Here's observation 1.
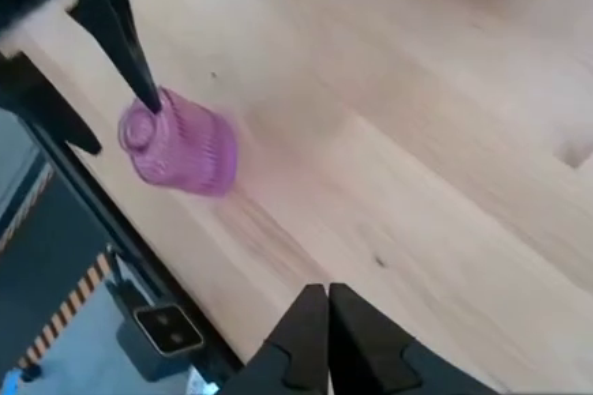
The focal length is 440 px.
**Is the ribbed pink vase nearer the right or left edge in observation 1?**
left

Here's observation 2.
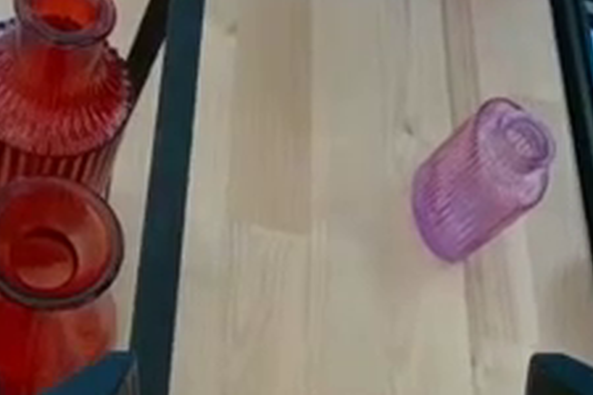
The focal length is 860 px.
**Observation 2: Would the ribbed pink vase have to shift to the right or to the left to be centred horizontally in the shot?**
left

